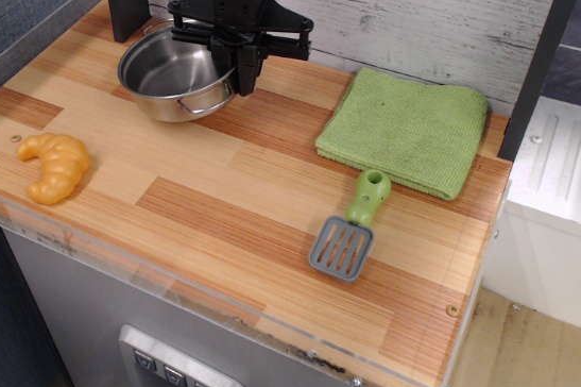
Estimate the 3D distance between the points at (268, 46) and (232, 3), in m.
0.044
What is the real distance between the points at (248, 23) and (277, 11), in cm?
2.6
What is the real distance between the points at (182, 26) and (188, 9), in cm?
1.9
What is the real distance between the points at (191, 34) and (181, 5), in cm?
2.3
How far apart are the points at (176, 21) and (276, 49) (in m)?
0.074
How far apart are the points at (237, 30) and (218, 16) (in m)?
0.016
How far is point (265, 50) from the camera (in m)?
0.455
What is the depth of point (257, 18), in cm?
43.6
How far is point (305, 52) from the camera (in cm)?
44.6
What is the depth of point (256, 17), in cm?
43.2
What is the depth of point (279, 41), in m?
0.450
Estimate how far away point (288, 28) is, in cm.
43.1
